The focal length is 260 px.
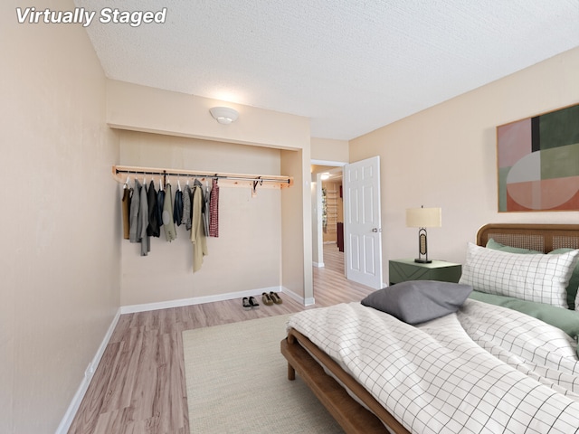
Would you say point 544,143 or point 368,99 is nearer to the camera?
point 544,143

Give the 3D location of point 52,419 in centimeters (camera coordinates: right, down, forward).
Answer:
(-116, 99, 128)

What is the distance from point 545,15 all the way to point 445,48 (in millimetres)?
602

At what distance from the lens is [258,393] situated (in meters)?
1.73

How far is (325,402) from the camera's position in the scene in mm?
1249

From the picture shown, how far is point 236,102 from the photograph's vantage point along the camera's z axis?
3.12 m

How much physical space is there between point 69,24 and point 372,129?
3.76 metres

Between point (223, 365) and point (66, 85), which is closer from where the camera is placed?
point (66, 85)

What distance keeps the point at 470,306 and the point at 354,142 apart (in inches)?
144

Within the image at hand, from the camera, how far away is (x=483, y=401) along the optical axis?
0.79 m

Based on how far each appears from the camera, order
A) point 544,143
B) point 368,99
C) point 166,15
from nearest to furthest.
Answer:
1. point 166,15
2. point 544,143
3. point 368,99

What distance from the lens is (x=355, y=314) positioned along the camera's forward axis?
5.13 ft

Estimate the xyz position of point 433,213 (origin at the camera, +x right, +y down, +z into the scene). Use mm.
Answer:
(1543, -34, 2795)

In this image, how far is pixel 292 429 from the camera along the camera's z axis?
1.44 meters

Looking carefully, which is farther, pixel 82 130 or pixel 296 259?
pixel 296 259

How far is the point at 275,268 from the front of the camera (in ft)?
13.3

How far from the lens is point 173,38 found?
6.58ft

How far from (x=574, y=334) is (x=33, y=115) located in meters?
2.75

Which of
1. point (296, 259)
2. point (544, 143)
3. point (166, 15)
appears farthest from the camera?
point (296, 259)

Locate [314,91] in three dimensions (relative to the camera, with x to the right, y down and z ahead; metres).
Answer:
(0.27, -1.38, 2.88)

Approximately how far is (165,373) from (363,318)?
61.0 inches

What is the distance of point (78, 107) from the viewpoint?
5.67 ft

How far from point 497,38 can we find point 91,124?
3.24 metres
